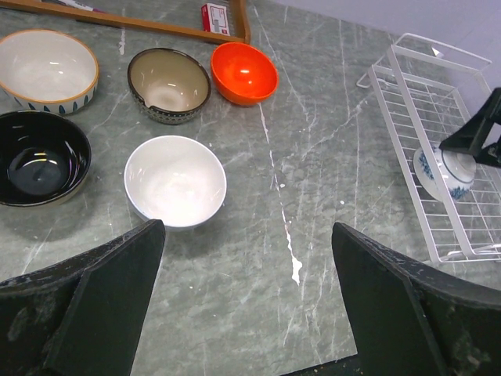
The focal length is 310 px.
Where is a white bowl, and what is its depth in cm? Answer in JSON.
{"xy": [174, 180], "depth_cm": 40.6}
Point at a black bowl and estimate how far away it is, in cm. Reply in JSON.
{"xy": [36, 164], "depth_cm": 35.0}
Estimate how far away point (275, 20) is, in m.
0.65
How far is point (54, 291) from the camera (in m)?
0.07
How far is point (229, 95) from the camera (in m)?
0.47
